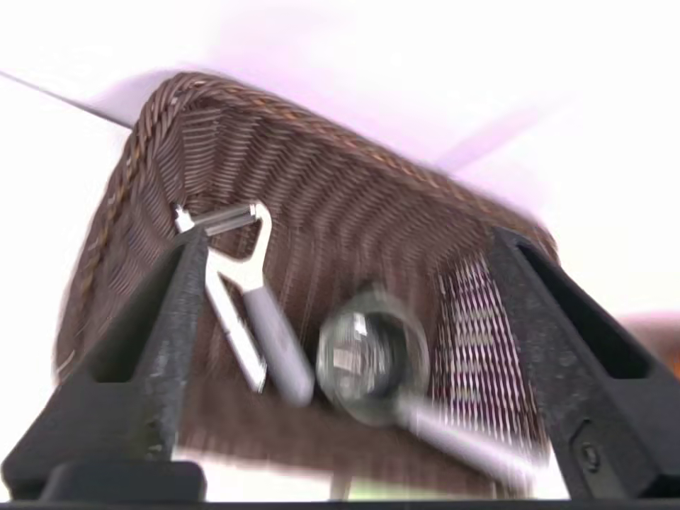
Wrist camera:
the spot at column 7, row 207 camera distance: 29.5 centimetres
camera depth of the peeler at pixel column 275, row 332: 32.4 centimetres
true distance the spot at column 7, row 207 to the thin white pen at pixel column 236, row 330: 17.9 centimetres
depth reading for the spot at column 513, row 192: 35.3 centimetres
